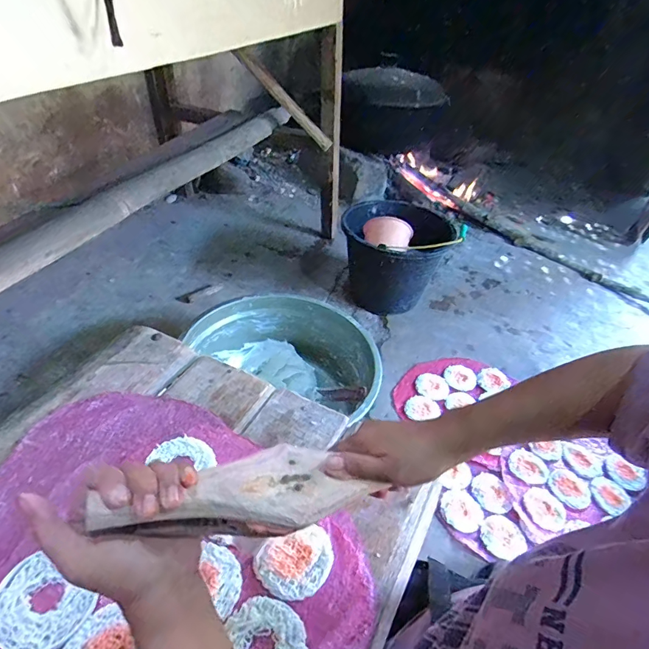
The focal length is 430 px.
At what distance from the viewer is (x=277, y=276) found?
4.566ft

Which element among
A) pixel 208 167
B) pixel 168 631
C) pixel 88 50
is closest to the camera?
pixel 168 631

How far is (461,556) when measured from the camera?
30.44 inches

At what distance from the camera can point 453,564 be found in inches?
29.56

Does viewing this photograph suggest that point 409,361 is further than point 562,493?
Yes

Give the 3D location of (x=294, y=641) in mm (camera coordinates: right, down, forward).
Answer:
(-28, 295, 401)

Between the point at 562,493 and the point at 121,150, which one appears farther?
the point at 121,150

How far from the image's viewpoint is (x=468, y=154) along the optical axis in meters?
2.228

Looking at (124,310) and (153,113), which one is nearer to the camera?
(124,310)

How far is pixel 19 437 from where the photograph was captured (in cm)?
53.0

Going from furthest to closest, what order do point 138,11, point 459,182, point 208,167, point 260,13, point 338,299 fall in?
point 459,182 > point 338,299 > point 208,167 > point 260,13 > point 138,11

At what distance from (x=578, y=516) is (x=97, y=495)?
910 millimetres

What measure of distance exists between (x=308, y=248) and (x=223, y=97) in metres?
0.808

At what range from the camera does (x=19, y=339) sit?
44.11 inches

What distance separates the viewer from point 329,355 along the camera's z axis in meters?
1.067

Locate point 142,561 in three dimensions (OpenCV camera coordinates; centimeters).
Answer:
(-12.3, 16.0, 29.0)

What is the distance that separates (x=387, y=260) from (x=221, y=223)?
74.6 centimetres

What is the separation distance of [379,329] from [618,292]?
2.966ft

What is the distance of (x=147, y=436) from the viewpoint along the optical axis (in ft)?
1.810

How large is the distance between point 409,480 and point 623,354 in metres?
0.245

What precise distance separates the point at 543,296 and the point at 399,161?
2.919 ft

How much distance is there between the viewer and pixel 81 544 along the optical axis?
0.911ft

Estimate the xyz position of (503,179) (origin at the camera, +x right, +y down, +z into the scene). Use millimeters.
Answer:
(867, -701, 2086)
